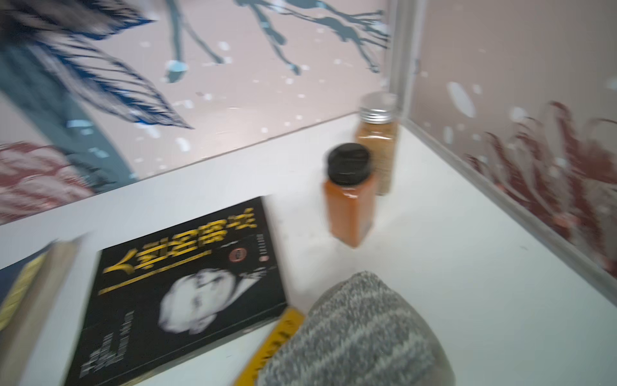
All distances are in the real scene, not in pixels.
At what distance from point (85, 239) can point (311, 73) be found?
1.517 ft

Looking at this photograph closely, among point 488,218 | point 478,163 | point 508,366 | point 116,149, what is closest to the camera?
point 508,366

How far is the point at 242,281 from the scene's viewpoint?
0.222 meters

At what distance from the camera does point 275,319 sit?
0.204 meters

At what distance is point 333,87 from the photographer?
0.446 metres

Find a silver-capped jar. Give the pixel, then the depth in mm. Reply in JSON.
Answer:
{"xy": [377, 144], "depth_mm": 236}

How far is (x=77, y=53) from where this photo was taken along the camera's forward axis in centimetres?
32.3

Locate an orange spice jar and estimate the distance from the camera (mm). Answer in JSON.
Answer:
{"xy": [349, 203], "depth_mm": 198}

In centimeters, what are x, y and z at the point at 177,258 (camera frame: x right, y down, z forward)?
(-14.9, 5.7, 25.1)

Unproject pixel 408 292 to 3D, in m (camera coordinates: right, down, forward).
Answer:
(0.099, 0.077, 0.207)

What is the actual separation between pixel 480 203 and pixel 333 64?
0.340 m

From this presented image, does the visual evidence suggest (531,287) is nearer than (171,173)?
Yes

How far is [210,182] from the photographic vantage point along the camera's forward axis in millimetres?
384

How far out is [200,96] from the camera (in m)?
0.390

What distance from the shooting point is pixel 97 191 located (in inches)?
16.90

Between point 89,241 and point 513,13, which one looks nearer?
point 513,13

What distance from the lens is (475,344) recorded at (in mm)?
180

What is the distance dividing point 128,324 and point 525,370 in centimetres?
35.1
